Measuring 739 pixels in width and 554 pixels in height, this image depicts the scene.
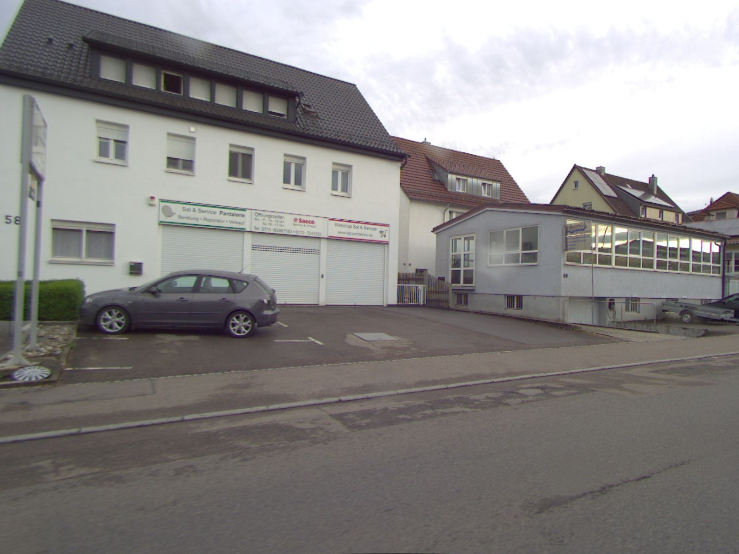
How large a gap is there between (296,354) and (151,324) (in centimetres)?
412

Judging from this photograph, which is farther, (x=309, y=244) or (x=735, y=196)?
(x=735, y=196)

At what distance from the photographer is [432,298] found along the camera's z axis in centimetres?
2146

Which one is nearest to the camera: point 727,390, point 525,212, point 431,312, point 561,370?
point 727,390

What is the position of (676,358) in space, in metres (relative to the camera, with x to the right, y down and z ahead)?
(6.83, 1.74, 9.68)

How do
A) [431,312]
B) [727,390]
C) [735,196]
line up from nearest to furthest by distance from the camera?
[727,390]
[431,312]
[735,196]

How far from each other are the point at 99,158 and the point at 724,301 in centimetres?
2714

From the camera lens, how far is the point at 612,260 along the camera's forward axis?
20447 mm

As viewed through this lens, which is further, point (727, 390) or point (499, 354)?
point (499, 354)

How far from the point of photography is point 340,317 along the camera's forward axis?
1393cm

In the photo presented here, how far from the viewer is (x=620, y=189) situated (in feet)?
132

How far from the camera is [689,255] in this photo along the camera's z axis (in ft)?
86.6

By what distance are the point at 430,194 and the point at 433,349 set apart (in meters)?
21.2

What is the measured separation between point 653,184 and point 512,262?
113 feet

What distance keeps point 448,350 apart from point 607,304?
1393cm

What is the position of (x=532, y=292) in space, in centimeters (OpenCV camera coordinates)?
(731, 69, 1987)

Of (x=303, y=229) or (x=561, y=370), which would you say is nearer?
(x=561, y=370)

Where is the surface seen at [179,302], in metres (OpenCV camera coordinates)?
(-4.21, 0.55, 10.47)

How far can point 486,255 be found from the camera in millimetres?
22723

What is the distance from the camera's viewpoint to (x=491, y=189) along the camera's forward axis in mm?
33674

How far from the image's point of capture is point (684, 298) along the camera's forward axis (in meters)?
23.4

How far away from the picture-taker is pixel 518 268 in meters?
20.7

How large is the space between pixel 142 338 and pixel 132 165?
8.82m
